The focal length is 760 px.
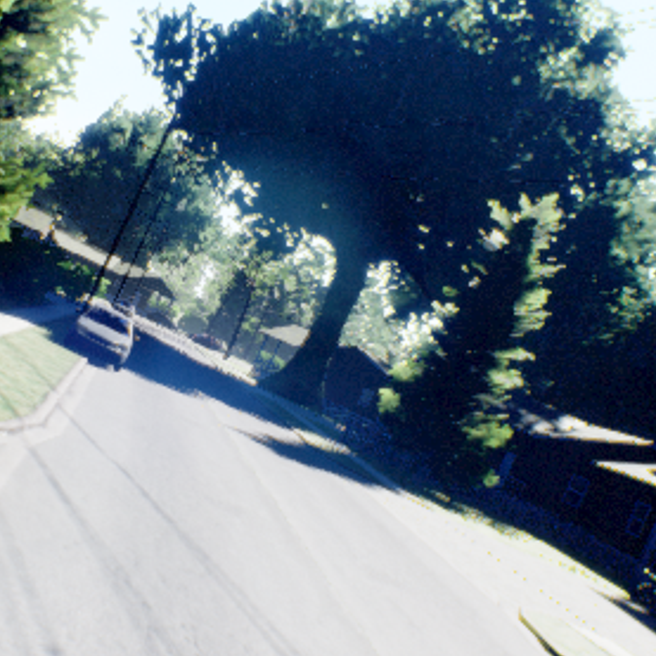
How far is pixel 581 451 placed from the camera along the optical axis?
141ft

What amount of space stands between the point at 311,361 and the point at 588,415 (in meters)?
24.5

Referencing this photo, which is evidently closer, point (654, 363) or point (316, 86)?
point (316, 86)

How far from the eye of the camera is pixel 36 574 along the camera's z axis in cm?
577

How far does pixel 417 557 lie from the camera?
51.3 ft

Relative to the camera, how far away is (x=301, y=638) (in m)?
7.57

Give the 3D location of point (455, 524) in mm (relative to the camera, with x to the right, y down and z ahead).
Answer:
(3898, 6306, 25899)

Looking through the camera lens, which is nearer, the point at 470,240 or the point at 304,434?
the point at 304,434

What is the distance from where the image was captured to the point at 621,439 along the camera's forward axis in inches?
1705

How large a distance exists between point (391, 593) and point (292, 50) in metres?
46.7

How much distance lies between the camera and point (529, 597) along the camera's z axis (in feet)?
56.5

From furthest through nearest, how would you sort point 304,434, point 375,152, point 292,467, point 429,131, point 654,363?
point 654,363, point 375,152, point 429,131, point 304,434, point 292,467

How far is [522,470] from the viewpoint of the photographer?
43.2 metres

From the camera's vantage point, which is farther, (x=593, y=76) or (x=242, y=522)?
(x=593, y=76)

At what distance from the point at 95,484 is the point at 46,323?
738 inches

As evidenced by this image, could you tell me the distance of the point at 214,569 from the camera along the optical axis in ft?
27.1

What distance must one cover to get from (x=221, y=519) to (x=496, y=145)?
44057 millimetres

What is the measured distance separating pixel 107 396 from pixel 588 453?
32.2 meters

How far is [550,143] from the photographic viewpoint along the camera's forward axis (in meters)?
63.7

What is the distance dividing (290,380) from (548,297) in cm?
2166

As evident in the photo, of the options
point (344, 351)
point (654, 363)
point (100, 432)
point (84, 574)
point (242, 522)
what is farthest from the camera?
point (344, 351)

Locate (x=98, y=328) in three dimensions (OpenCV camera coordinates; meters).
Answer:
(-7.08, -0.01, 22.36)

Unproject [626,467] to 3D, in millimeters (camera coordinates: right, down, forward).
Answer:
(14075, 6702, 40357)
